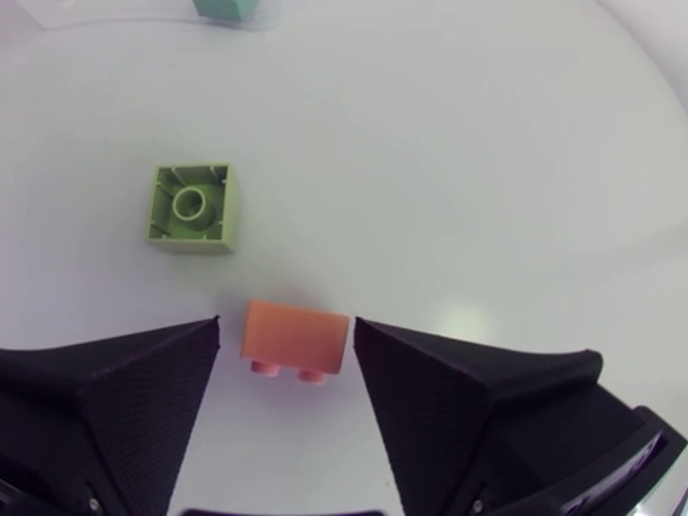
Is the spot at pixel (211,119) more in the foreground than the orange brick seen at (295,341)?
no
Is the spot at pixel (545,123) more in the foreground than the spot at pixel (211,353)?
no
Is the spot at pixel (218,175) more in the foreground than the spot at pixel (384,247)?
yes
